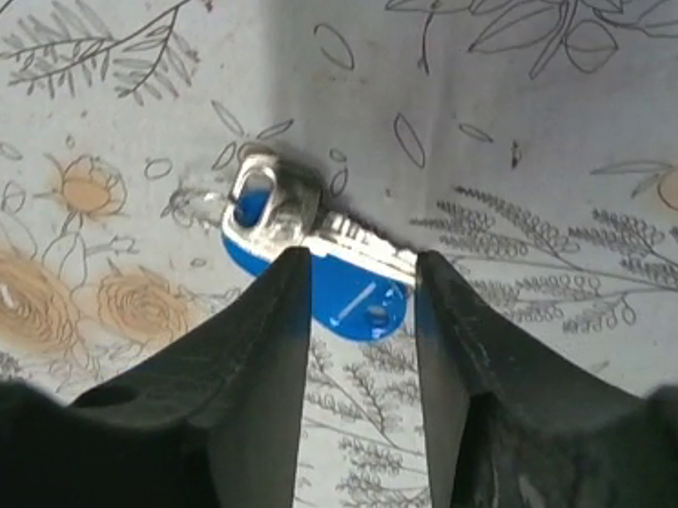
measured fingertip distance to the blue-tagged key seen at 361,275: 12 mm.
